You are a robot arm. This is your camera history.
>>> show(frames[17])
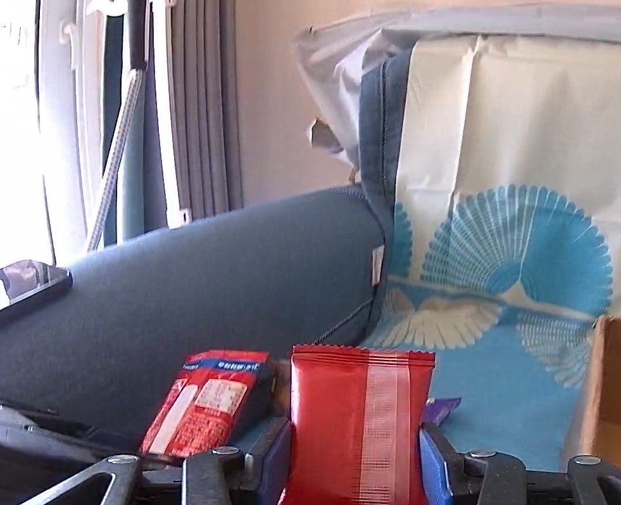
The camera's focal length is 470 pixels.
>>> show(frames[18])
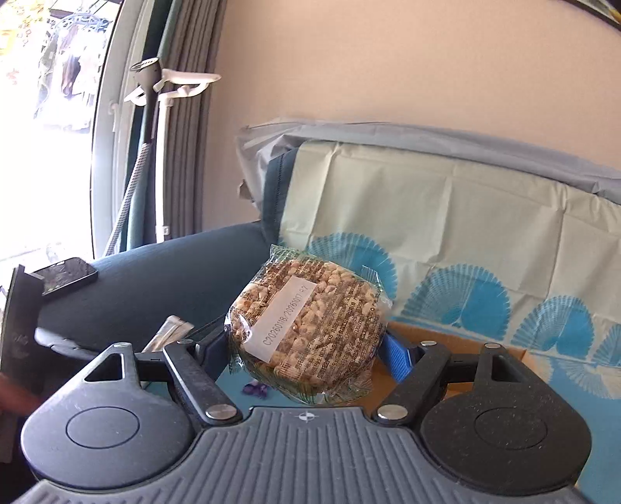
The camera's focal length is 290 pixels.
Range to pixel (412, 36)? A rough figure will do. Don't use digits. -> Six hundred sixty-one millimetres
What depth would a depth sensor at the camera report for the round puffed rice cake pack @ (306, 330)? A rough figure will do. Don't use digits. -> One hundred thirteen millimetres
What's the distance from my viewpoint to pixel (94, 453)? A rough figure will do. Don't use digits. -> Thirty-five millimetres
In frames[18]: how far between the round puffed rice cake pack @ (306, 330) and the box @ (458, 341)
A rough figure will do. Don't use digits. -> Three hundred sixty-eight millimetres
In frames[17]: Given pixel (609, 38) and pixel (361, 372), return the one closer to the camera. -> Pixel (361, 372)
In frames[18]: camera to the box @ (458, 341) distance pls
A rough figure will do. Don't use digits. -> Three hundred eighty-five millimetres
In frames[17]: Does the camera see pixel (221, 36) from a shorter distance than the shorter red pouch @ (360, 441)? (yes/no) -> No
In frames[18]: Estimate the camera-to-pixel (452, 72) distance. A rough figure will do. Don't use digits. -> Six hundred fifty millimetres
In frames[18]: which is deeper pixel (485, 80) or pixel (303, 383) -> Pixel (485, 80)
